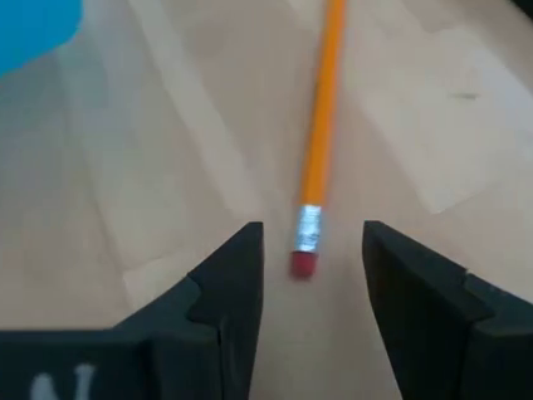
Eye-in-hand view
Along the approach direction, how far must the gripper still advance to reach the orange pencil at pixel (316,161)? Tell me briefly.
Around 2.9 centimeters to go.
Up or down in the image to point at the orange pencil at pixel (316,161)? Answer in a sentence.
Move up in the image.
